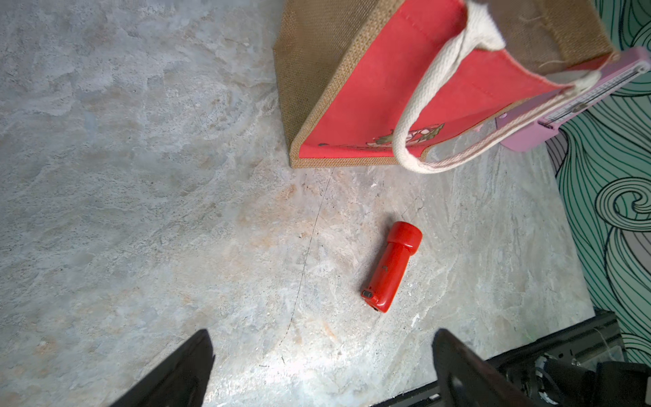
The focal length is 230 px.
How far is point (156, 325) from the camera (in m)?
0.24
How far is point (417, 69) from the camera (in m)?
0.18
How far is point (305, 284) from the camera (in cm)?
30.1
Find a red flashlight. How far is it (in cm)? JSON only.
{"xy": [405, 236], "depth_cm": 32.0}
